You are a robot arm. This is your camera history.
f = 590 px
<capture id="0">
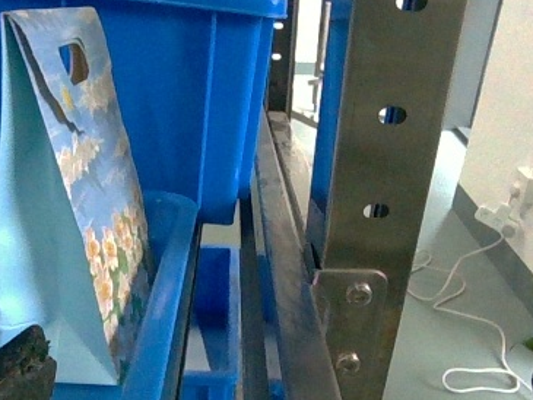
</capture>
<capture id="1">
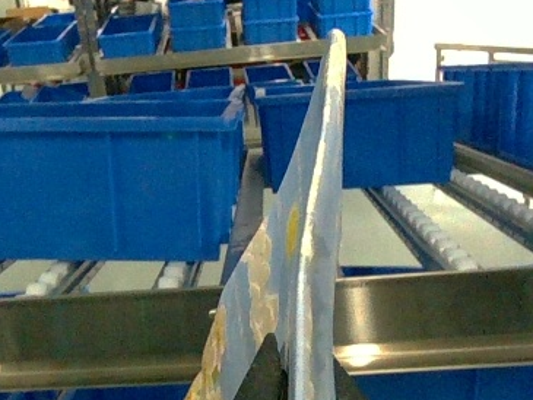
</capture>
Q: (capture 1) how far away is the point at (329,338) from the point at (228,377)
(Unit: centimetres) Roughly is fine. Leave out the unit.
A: 6
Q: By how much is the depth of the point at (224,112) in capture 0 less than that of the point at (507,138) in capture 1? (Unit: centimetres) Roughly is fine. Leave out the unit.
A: 71
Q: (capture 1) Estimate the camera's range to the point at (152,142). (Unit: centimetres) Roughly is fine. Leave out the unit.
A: 64
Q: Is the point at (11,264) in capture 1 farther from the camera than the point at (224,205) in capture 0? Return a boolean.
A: true
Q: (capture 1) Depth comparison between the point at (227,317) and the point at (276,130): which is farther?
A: point at (276,130)
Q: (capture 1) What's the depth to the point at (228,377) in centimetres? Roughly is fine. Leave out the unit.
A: 14
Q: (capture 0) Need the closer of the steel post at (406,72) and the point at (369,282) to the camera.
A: steel post at (406,72)
